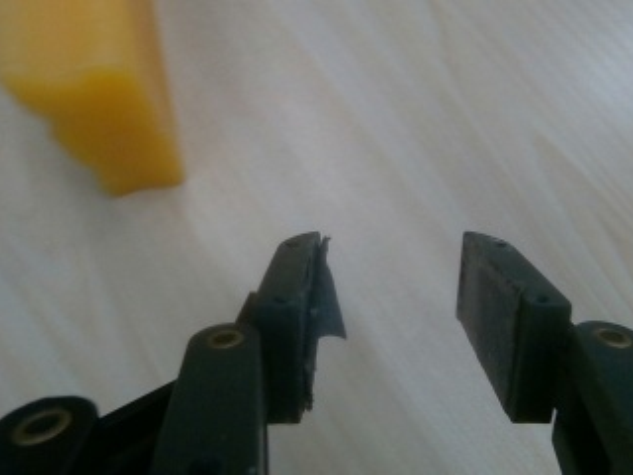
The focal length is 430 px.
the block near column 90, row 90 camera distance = 0.12m
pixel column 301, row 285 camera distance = 0.08m
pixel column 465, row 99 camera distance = 0.20m
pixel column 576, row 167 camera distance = 0.19m
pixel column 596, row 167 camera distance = 0.19m
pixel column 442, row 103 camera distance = 0.20m
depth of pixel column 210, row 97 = 0.19m
